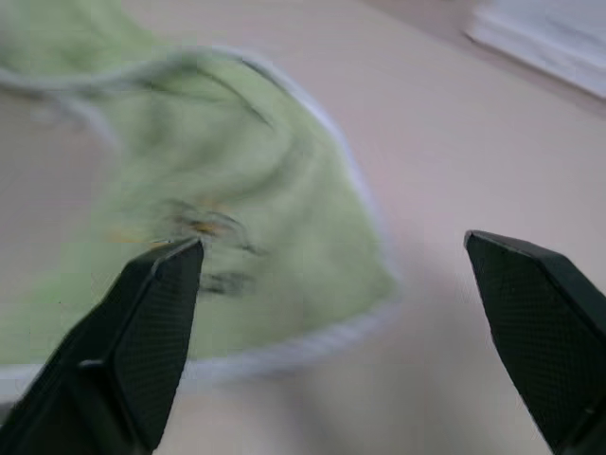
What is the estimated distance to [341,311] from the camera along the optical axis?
16.8 cm

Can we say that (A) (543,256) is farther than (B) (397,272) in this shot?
No

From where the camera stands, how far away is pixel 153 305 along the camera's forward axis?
0.069 meters

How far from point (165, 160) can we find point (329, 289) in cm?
12.3

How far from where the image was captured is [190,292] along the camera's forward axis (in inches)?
3.62

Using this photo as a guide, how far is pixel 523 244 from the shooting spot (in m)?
0.084

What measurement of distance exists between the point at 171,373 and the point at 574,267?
82mm

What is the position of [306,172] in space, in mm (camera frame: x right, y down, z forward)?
(5, -33, 225)

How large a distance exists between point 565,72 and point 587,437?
0.406m

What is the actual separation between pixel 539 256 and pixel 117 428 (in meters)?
0.083

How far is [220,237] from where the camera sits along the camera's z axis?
0.603 ft

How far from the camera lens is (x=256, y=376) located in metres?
0.145

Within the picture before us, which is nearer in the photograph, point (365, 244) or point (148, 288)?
point (148, 288)

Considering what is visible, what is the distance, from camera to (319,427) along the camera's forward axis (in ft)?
0.444

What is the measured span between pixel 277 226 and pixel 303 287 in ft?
0.126

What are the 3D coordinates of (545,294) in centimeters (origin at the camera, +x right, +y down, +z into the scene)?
(4.6, 1.2, 6.9)

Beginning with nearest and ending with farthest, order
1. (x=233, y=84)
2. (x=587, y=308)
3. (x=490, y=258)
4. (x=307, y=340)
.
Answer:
(x=587, y=308) < (x=490, y=258) < (x=307, y=340) < (x=233, y=84)

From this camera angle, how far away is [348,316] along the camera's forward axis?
0.545 feet

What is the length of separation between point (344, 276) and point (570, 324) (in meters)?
0.121

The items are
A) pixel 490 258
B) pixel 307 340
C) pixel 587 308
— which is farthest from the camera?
pixel 307 340

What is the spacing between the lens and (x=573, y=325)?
6.2 cm

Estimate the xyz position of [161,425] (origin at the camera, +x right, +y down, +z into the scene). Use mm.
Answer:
(-26, 38, 71)

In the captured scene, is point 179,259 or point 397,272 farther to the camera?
point 397,272
